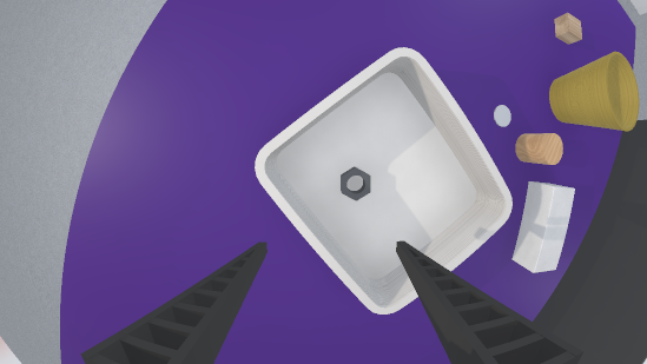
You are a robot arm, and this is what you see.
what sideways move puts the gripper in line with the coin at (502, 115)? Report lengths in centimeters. right: 18.3 cm
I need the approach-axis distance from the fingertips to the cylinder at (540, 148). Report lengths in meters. 0.084 m
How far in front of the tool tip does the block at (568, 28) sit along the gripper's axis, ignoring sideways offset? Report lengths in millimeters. 104 mm
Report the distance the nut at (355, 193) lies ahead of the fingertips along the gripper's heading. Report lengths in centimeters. 10.4 cm
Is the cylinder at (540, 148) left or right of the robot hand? right
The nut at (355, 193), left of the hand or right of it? right
